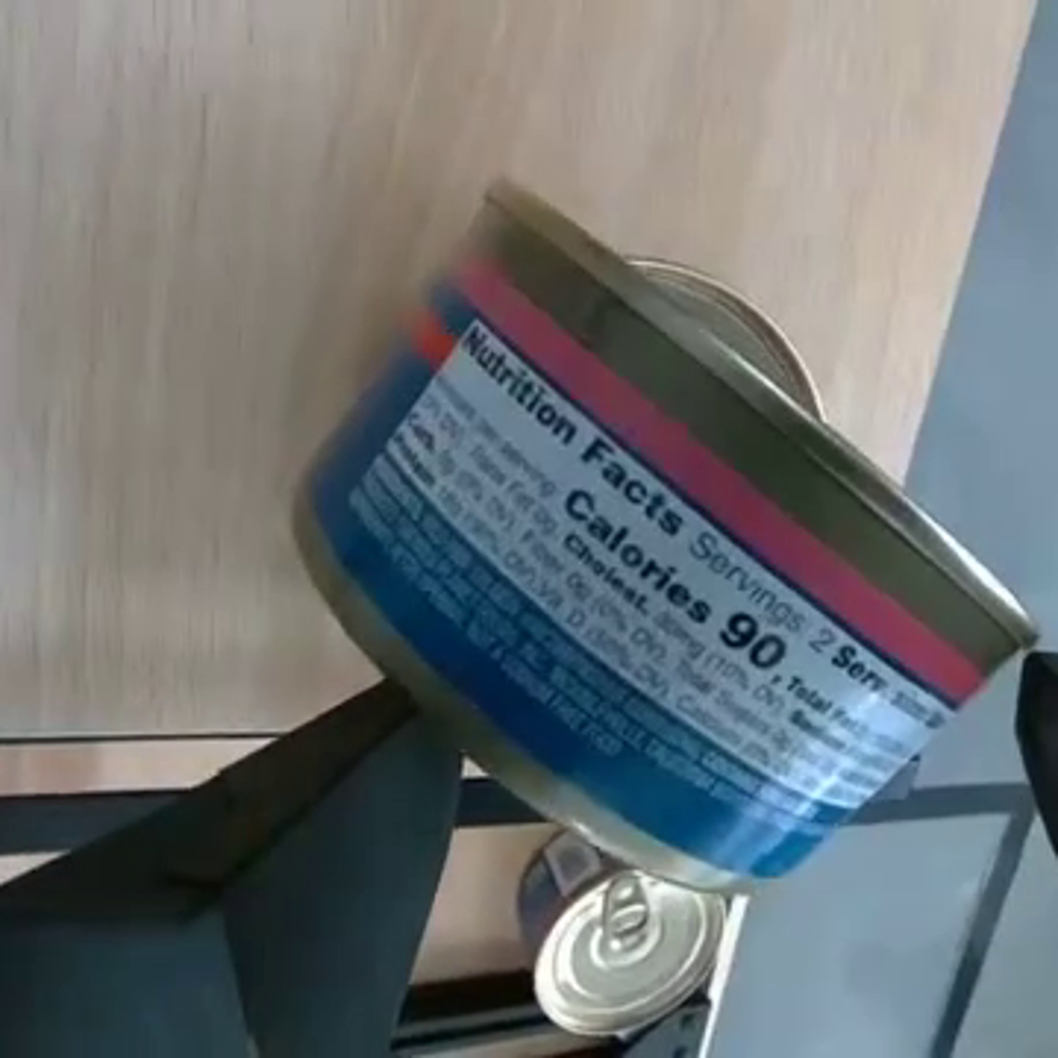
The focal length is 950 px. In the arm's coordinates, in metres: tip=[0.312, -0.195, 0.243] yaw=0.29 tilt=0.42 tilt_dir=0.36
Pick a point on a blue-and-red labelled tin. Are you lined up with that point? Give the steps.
Blue-and-red labelled tin: at (650, 586)
Spot straight below the gripper: (755, 690)
Gap right in the image ~ -0.016 m
Gap up in the image ~ 0.019 m
Image right, in the arm's axes = (cos(yaw), sin(yaw)) = (cos(0.29), sin(0.29)) = (0.958, 0.286)
Image up, in the arm's axes = (-sin(yaw), cos(yaw)) = (-0.286, 0.958)
Move = gap right * image right + gap up * image up = -0.016 * (0.958, 0.286) + 0.019 * (-0.286, 0.958) = (-0.021, 0.014) m
Goal = tip + move = (0.312, -0.195) + (-0.021, 0.014) = (0.291, -0.181) m
Length of the move = sqrt((-0.021)**2 + 0.014**2) = 0.025 m
Lined up (within 0.02 m)? 0.025 >= 0.02, so no
